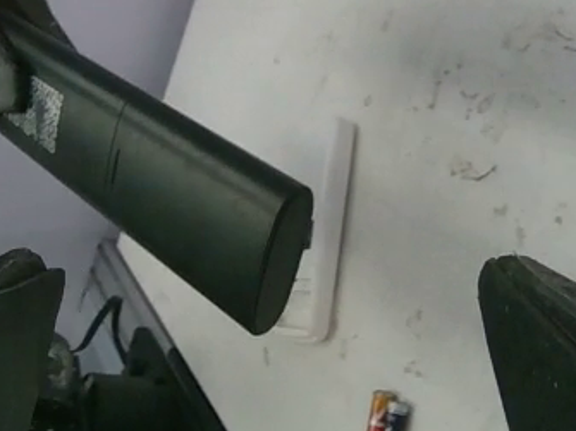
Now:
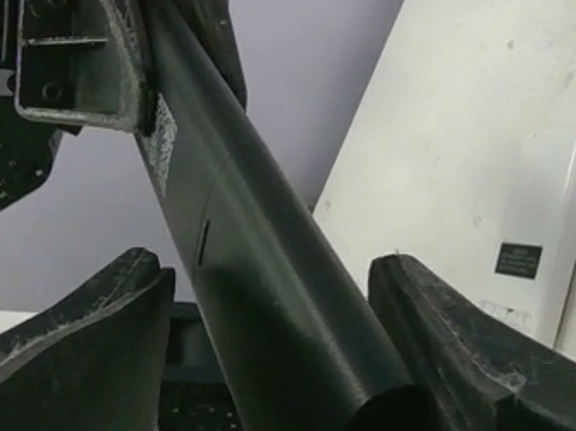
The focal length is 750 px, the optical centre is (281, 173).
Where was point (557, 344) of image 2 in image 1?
[336, 301]
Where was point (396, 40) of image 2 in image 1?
[179, 70]
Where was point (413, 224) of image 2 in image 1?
hidden
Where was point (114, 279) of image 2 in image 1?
on the gripper
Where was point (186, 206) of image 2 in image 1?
moved
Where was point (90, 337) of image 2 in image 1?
on the gripper
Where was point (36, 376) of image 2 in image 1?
on the gripper
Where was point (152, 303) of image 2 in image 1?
on the gripper
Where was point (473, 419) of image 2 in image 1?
on the gripper
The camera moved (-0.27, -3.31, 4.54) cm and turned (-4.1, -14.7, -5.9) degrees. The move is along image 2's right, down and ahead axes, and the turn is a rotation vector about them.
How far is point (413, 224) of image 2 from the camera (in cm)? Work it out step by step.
In image 1: hidden, so can't triangulate
Estimated depth: about 55.6 cm
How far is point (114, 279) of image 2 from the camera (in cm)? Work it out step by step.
In image 1: it moves with the camera, so can't triangulate
Estimated depth: about 12.2 cm
